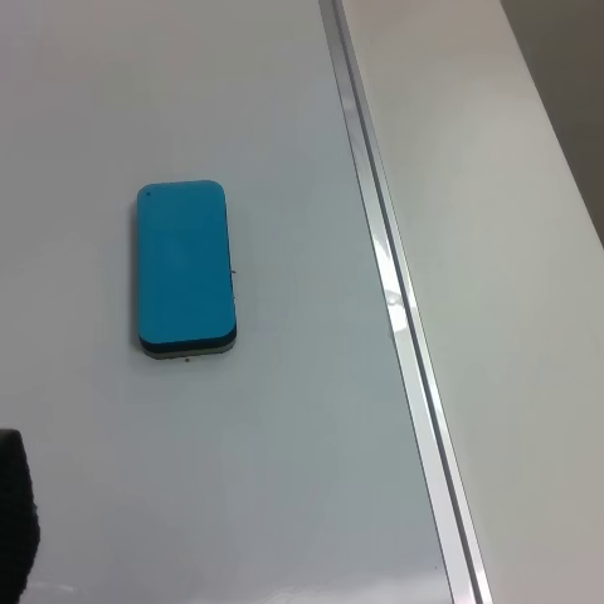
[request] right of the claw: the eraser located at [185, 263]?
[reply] no
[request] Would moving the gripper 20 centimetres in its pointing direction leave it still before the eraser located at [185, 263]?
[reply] yes
